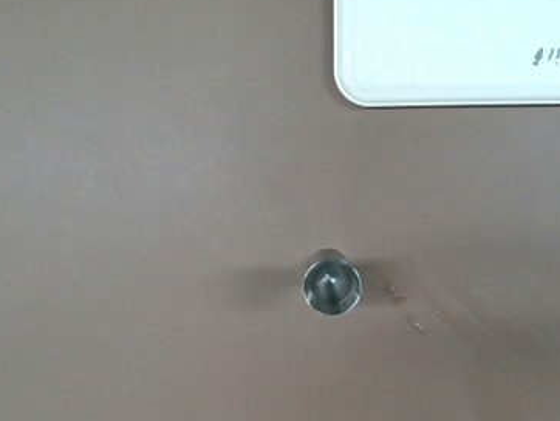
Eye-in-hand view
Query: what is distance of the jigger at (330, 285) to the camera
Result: 55.7 centimeters
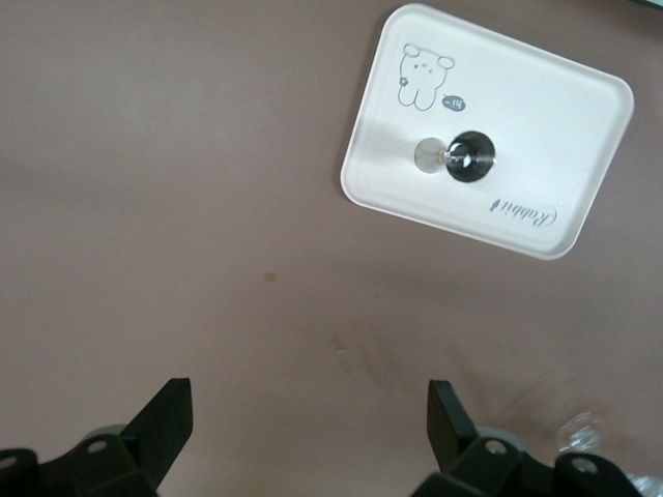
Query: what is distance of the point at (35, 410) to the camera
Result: 52.0 centimeters
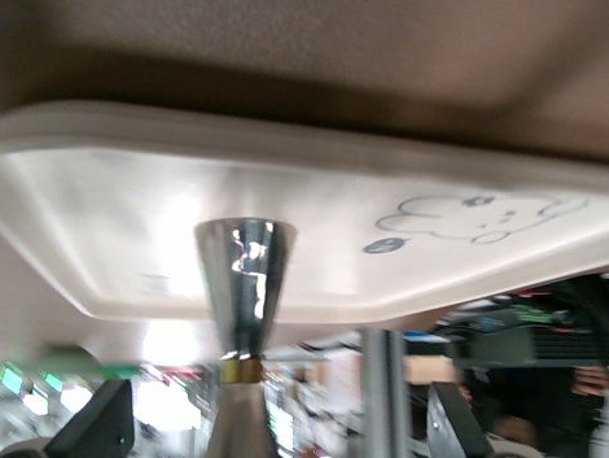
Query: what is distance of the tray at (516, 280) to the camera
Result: 24.8 centimeters
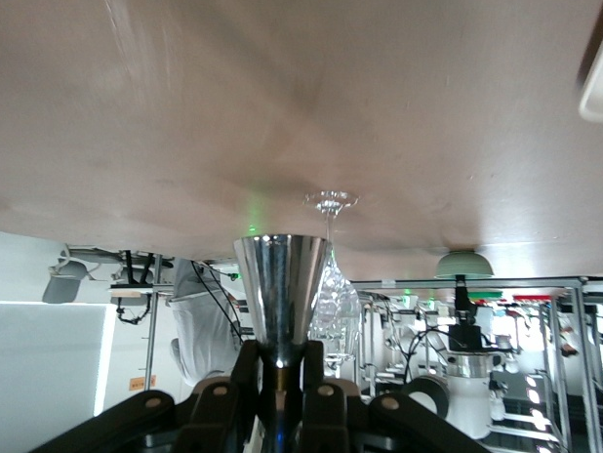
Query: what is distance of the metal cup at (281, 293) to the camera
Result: 14.7 centimeters
